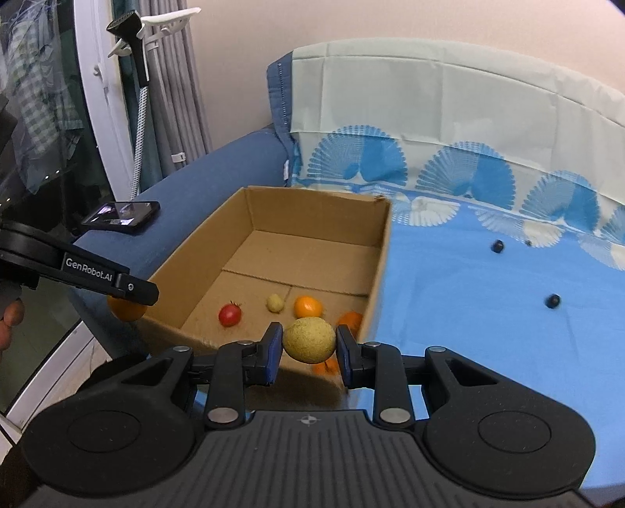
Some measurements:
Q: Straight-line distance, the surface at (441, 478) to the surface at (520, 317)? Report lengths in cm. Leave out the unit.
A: 49.8
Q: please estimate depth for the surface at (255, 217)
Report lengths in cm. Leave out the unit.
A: 58.7
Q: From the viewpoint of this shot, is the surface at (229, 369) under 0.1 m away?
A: yes
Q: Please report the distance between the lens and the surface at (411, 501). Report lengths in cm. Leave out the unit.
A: 3.3
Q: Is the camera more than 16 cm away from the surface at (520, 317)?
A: yes
